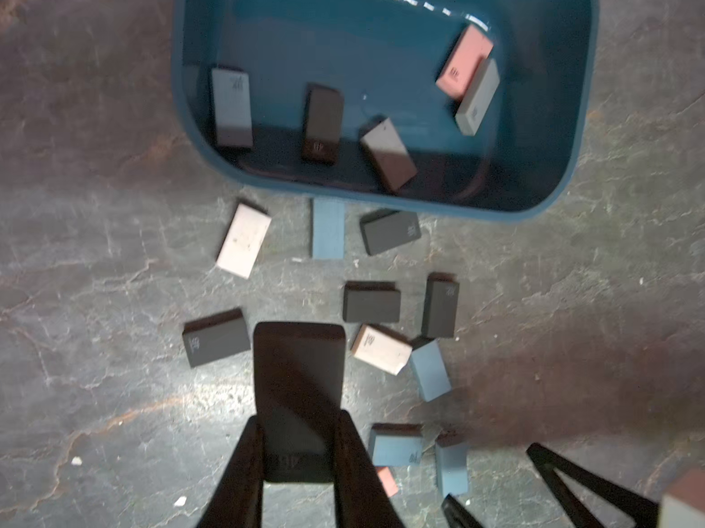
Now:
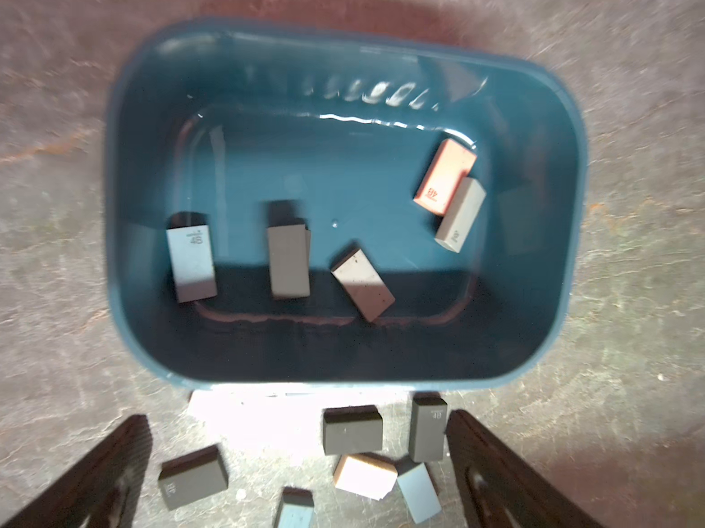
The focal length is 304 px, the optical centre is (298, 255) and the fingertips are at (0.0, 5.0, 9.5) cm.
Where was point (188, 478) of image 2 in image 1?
[212, 333]
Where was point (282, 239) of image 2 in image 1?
[320, 97]
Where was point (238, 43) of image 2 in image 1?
out of view
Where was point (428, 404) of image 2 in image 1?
[442, 281]
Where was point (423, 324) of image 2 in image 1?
[441, 201]
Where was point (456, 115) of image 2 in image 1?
[479, 0]
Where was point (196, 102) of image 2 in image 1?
out of view
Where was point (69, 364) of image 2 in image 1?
[99, 208]
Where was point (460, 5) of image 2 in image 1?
out of view
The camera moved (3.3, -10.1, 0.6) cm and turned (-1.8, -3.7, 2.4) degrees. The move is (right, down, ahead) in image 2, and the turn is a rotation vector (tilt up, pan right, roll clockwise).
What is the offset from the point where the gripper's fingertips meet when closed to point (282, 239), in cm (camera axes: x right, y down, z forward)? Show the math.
In image 1: (320, 97)
Lens distortion: small
With the camera's turn undone = (320, 97) rotated by (1.8, 3.7, -2.4) degrees = (333, 82)
Disparity in y = 82 - 239 = -157 px
Pixels from centre = 82 - 255 = -173 px
Depth = (focal length * move down - pixels from centre * move ahead) / disparity = (304 * (-10.1) - (-173) * 0.6) / (-157) = (-3070.4 - (-103.8)) / (-157) = -2966.6 / (-157) = 18.9 cm
Right of the camera = (x - centre x) * depth / focal length = (282 - 298) * 18.9 / 304 = -1.0 cm
Down from the camera = (y - centre y) * depth / focal length = (239 - 255) * 18.9 / 304 = -1.0 cm
Offset = (right, down, depth) - fingertips = (-1.0, -1.0, 18.9) - (0.0, 5.0, 9.5) = (-1.0, -6.0, 9.4) cm
If I closed now, would that point be between the fingertips? no
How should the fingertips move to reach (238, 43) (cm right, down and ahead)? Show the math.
In image 1: out of view, so can't triangulate
Depth ≈ 14.1 cm
Right of the camera ≈ -2.8 cm
Down from the camera ≈ -9.2 cm
Offset = (right, down, depth) - fingertips = (-2.8, -9.2, 14.1) - (0.0, 5.0, 9.5) = (-2.8, -14.2, 4.6) cm
If I closed now, would that point be between the fingertips? no
